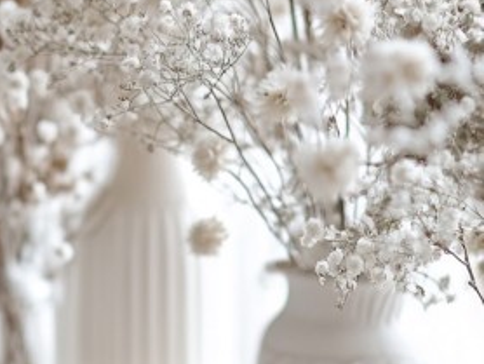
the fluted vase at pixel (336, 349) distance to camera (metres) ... 1.85
